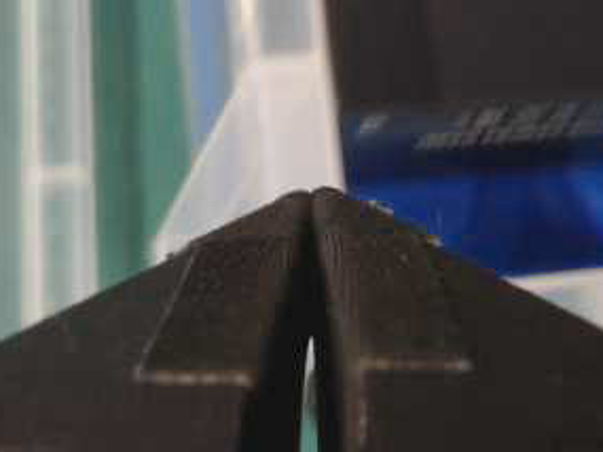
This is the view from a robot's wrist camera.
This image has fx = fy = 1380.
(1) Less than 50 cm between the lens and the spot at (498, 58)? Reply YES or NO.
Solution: YES
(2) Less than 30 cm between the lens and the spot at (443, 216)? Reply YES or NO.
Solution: NO
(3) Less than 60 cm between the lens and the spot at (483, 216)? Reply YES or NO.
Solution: YES
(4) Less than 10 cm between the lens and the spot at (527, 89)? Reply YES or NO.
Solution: NO
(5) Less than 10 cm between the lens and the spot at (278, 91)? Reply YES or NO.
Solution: NO
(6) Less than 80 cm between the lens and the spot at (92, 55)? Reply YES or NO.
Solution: YES
